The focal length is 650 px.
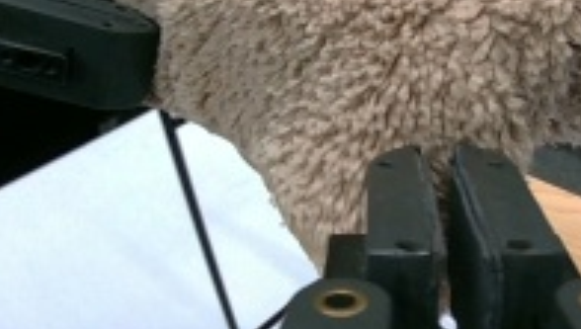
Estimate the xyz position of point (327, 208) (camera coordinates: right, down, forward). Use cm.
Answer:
(0.8, 0.9, 13.3)

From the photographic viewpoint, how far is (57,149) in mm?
1767

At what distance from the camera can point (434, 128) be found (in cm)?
13.2

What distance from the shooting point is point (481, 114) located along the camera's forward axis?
13.0 cm

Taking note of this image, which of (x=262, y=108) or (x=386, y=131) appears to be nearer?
(x=386, y=131)

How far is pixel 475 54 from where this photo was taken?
0.426 ft

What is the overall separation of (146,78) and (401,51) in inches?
2.90

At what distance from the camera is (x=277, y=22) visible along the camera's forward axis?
0.155 m

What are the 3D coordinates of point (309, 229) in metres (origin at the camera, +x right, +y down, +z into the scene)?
(0.004, 0.014, 0.137)

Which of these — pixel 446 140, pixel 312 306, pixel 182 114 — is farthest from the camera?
pixel 182 114

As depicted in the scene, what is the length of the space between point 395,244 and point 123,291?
411mm

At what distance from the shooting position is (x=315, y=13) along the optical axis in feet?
0.488

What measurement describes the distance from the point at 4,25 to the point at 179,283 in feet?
1.013

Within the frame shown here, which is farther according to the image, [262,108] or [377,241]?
[262,108]

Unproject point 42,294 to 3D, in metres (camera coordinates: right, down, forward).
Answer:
(-0.168, 0.090, 0.472)

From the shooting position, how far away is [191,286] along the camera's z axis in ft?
1.484

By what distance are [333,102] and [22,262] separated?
421 mm

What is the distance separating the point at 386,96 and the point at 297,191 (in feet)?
0.093

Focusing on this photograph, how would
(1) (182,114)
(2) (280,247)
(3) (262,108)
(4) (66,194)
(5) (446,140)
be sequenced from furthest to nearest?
1. (4) (66,194)
2. (2) (280,247)
3. (1) (182,114)
4. (3) (262,108)
5. (5) (446,140)

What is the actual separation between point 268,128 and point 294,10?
29 mm

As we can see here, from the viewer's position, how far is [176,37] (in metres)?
0.174

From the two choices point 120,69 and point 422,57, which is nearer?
point 422,57

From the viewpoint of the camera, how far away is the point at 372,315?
0.065 metres
